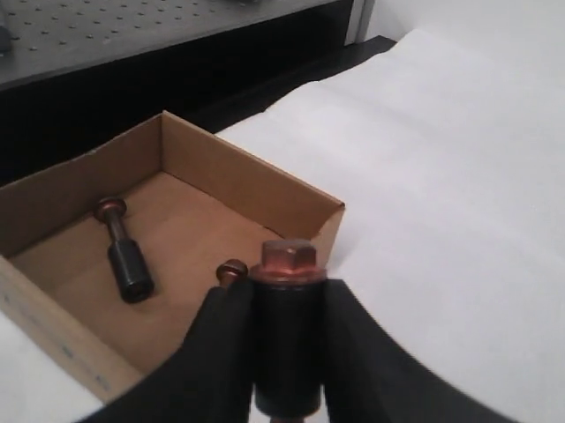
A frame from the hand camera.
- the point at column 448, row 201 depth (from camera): 36 cm
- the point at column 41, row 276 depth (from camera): 24 cm
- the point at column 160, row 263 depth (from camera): 26 cm
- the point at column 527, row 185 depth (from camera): 40 cm
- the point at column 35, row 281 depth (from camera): 24 cm
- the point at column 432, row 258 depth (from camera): 30 cm
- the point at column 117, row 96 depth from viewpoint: 37 cm
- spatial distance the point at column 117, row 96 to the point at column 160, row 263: 18 cm
